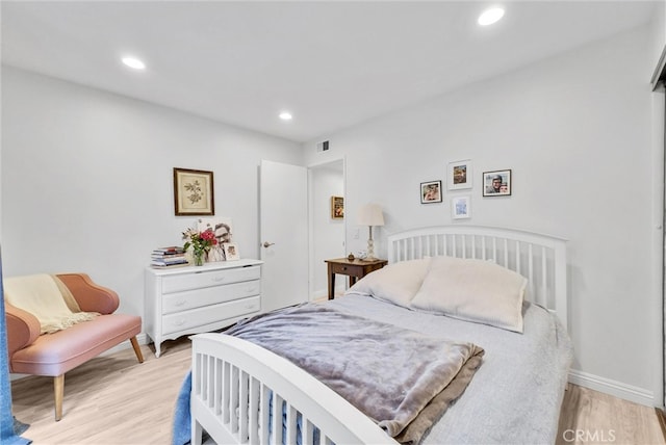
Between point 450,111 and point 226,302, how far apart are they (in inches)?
117

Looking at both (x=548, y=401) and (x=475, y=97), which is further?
(x=475, y=97)

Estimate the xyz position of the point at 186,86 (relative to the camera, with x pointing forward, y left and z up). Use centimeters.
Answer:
(257, 132, 123)

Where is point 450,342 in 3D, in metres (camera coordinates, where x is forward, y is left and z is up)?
(1.28, -0.53, -0.54)

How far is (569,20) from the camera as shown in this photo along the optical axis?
5.78ft

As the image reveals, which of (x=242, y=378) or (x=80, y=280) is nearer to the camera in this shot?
(x=242, y=378)

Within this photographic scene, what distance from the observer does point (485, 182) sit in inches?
97.4

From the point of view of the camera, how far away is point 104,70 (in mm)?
2295

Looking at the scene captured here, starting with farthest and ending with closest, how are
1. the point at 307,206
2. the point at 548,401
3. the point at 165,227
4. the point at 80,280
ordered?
1. the point at 307,206
2. the point at 165,227
3. the point at 80,280
4. the point at 548,401

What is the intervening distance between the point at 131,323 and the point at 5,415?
0.81 m

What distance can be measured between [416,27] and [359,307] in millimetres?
1908

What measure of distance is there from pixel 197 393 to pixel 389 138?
9.44 feet

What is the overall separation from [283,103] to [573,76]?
2424mm

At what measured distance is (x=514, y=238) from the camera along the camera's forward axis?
86.7 inches

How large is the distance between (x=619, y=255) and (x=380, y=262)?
1.85 metres

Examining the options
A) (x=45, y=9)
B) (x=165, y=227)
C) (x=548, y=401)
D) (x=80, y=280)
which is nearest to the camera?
(x=548, y=401)

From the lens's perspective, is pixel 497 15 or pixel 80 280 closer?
pixel 497 15

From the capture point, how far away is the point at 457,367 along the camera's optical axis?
1096mm

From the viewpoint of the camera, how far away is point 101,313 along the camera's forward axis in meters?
2.44

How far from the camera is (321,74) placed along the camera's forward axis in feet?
7.79

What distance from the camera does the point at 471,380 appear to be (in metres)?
1.11

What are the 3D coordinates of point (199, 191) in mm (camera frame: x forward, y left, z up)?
(3285, 1542, 354)

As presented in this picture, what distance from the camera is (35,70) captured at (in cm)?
230
